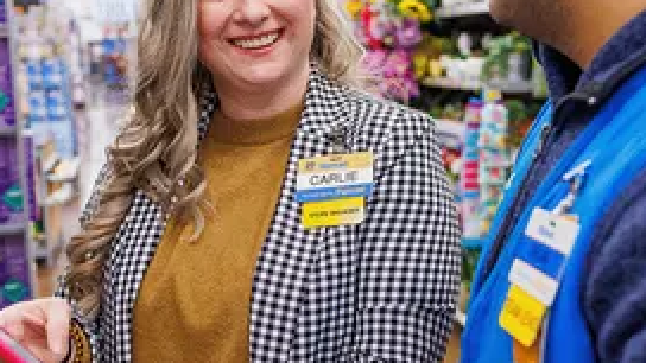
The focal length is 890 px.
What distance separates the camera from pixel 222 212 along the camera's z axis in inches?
62.0

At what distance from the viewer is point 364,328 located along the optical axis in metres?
1.46

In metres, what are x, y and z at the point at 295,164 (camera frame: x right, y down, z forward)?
(-0.05, -0.03, 1.55)

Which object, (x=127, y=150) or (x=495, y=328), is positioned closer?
(x=495, y=328)

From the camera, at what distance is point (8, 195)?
220 inches

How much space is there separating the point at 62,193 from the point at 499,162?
494 cm

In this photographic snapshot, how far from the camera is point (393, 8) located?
17.0ft

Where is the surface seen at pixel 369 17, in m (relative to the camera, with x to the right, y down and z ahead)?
(0.28, -0.99, 5.30)

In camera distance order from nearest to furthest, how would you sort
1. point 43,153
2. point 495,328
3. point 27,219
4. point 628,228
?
point 628,228 < point 495,328 < point 27,219 < point 43,153

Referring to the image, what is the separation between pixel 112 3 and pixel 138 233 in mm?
24995

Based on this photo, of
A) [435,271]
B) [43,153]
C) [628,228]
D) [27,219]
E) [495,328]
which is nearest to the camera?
[628,228]

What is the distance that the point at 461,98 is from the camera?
225 inches

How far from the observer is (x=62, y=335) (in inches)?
63.3

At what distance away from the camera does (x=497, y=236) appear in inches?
35.1

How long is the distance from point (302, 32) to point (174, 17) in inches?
8.9

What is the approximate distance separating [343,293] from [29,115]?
26.5 feet

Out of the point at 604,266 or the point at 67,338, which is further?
the point at 67,338

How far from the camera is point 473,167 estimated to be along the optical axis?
4.76m

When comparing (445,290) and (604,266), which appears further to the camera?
(445,290)

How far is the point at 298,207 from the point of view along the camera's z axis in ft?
4.97

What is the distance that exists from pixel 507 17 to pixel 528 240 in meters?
0.21

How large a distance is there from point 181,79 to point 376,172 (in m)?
0.39

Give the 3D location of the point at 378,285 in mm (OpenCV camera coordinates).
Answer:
(91, 167, 1453)
